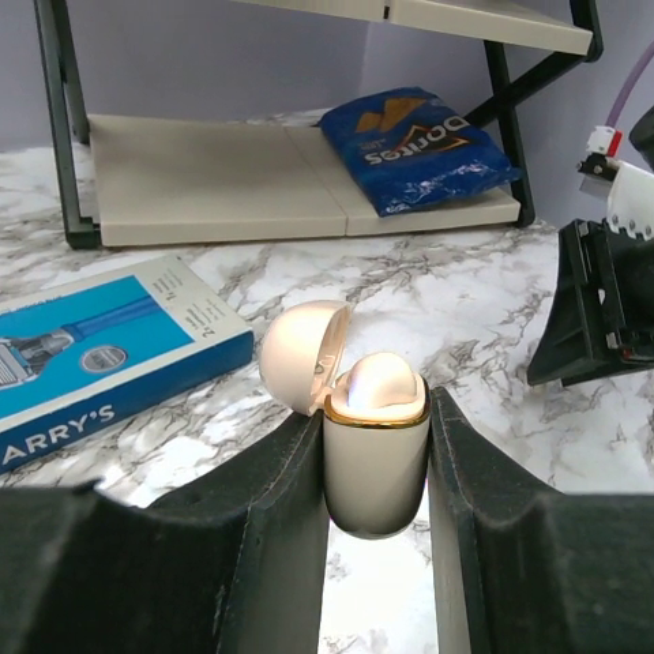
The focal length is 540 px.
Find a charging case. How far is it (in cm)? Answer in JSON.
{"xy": [375, 448], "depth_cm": 10.4}
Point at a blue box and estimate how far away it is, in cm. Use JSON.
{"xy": [68, 360], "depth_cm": 33.6}
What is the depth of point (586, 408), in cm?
45.8
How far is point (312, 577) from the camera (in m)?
0.106
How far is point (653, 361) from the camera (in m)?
0.366
